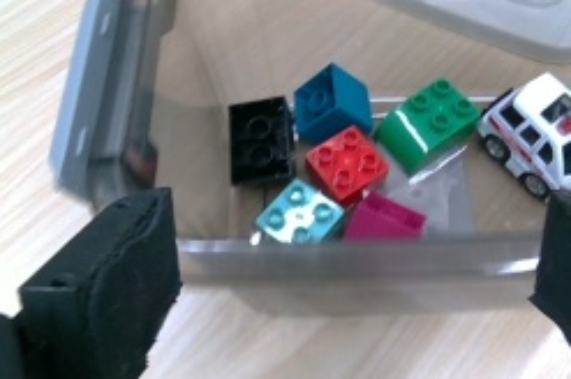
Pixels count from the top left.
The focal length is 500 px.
Operator: Pushing the magenta block at pixel 384,220 in a straight line until it touches the toy ambulance: which way does the magenta block at pixel 384,220 travel in the camera's view, left or right?
Robot: right
Operator: To set a sponge in the same half of the image as the toy ambulance, should the robot put it in the left or right half?
Robot: right
Operator: With image rows numbered from the top starting at zero, is the row number of the toy ambulance smaller than that of the magenta block at pixel 384,220?
Robot: yes
Operator: Which border of the image, left or right, is nearer to the green brick at pixel 431,123?
Robot: right
